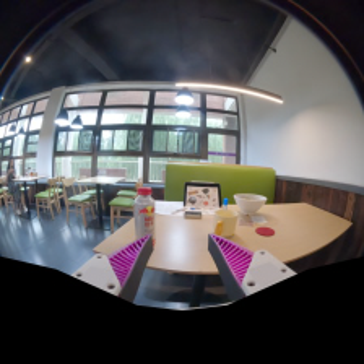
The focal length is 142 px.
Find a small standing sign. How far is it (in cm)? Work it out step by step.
Location: (202, 197)
Opposite edges: (184, 195), (219, 195)
Span in pixels = 219 - 184 = 35 px
Actual span ≈ 24.3 cm
Distance = focal length * actual span / span in pixels = 142 * 24.3 / 35 = 98.6 cm
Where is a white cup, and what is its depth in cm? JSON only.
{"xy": [249, 205], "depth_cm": 71.1}
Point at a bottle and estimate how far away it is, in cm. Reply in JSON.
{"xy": [145, 208], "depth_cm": 39.8}
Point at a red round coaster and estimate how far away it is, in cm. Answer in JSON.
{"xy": [265, 231], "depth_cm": 49.1}
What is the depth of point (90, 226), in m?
2.077
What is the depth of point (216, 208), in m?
0.861
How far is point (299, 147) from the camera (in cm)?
123.0
